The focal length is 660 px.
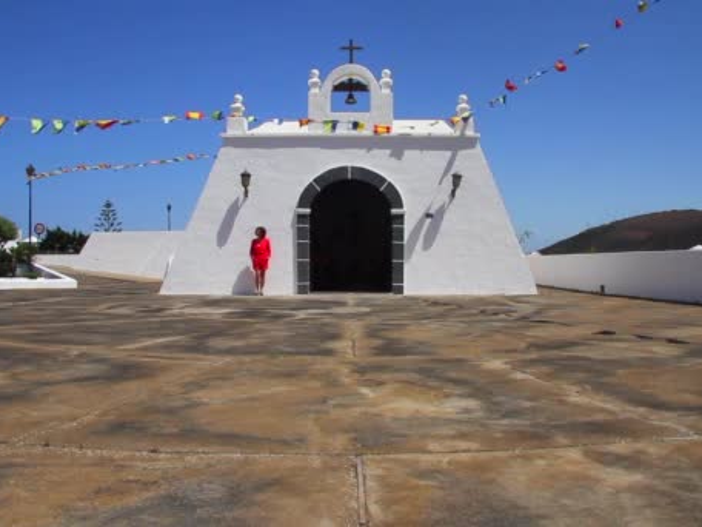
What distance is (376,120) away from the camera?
15.5 m

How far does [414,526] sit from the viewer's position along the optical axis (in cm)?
227

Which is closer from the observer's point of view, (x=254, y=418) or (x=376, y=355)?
(x=254, y=418)

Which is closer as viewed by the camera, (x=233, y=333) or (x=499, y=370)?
(x=499, y=370)

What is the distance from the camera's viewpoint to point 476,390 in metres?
4.36

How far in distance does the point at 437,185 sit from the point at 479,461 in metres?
12.2

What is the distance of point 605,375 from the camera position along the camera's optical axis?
4.85 meters

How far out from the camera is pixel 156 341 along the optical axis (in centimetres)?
681

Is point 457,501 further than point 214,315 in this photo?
No

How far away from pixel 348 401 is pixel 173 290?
11.3m

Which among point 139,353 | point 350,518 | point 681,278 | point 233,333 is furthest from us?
point 681,278

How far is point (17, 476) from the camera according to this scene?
2.73 metres

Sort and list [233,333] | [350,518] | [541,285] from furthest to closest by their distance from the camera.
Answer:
[541,285] → [233,333] → [350,518]

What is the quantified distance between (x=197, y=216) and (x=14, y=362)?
946 centimetres

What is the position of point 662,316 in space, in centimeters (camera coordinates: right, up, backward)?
(452, -77, -947)

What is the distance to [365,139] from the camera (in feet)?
49.0

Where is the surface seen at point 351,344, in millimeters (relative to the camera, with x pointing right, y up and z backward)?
(8, -809, -6575)

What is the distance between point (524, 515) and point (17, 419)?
109 inches

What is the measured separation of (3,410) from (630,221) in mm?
57284

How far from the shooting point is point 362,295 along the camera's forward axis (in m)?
14.5

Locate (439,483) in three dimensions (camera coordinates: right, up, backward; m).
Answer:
(0.36, -0.89, -2.66)

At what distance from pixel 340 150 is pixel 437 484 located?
1280 cm

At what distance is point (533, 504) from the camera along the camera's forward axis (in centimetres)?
245
